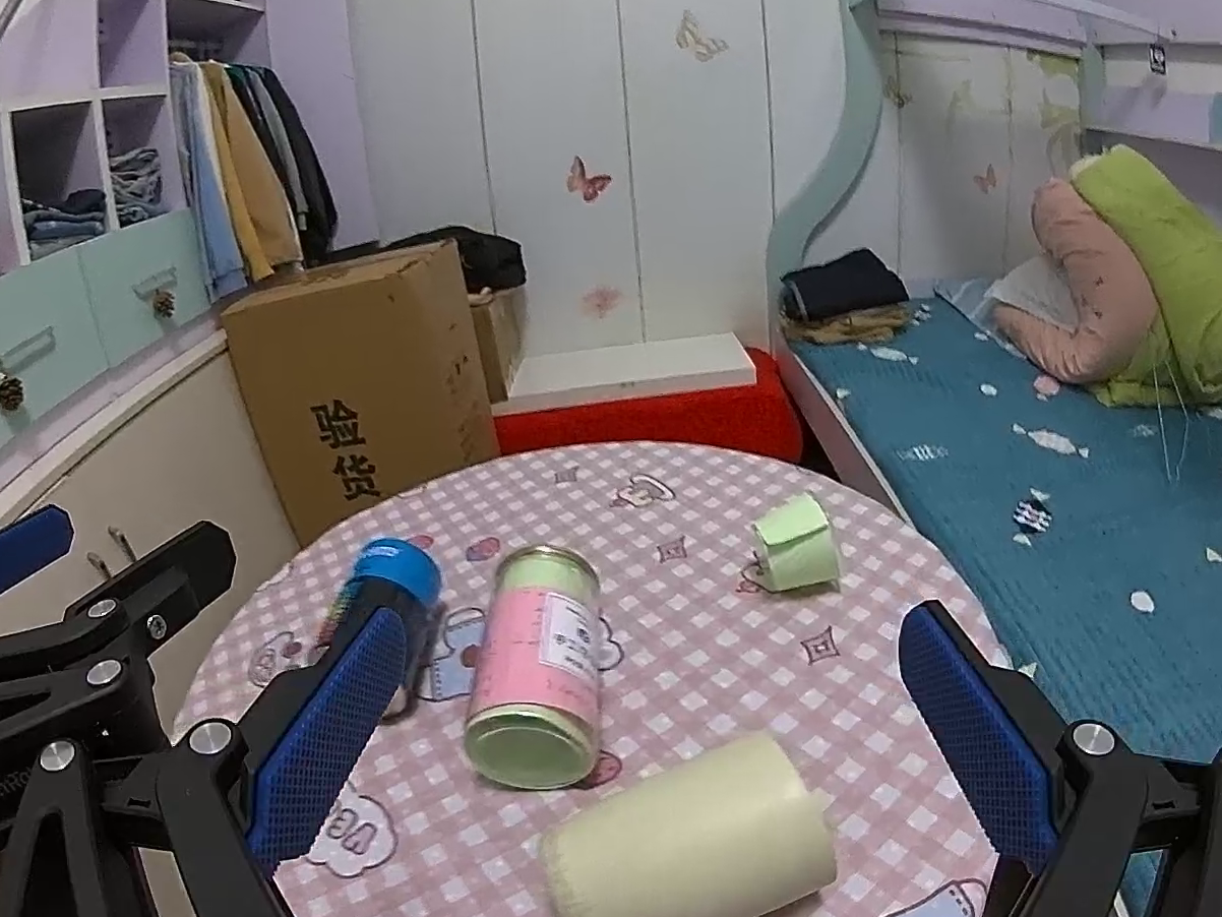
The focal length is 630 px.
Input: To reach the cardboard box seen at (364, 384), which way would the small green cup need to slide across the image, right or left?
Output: left
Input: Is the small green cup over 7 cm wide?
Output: no
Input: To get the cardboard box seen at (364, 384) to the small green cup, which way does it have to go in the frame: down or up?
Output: down
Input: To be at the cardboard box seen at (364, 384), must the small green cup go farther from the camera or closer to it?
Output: farther
